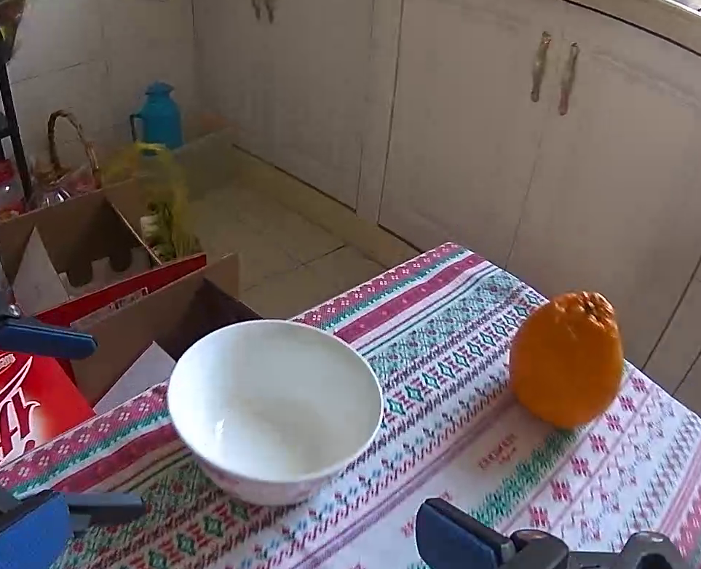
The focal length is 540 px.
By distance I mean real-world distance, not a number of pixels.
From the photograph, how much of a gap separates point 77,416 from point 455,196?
3.120ft

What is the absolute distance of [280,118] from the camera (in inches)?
60.21

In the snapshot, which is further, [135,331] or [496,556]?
[135,331]

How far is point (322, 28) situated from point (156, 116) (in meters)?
0.564

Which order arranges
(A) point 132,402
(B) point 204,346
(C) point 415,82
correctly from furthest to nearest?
(C) point 415,82, (A) point 132,402, (B) point 204,346

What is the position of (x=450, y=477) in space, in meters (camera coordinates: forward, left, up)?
(0.309, -0.063, -0.113)

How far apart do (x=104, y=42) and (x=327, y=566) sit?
5.432 ft

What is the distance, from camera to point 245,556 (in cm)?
25.0

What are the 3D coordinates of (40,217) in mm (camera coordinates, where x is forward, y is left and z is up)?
(894, 569, 144)

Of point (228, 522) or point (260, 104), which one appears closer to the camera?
point (228, 522)

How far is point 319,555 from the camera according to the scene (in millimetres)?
258

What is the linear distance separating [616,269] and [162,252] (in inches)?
38.62

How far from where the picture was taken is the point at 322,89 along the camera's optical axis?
1.364 meters

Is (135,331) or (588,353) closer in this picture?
(588,353)

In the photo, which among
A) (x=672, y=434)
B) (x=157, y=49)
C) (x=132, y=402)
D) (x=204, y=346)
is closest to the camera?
(x=204, y=346)

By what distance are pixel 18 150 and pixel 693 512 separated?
142.1 cm

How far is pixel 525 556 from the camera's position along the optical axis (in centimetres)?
8.5

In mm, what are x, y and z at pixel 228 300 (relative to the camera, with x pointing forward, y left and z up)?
(758, 172, -21)

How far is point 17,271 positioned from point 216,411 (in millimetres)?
836

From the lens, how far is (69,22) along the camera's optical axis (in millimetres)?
1326

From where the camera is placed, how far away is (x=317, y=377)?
31.0 cm

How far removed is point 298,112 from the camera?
146.8 cm

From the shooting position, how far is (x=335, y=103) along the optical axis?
4.431ft
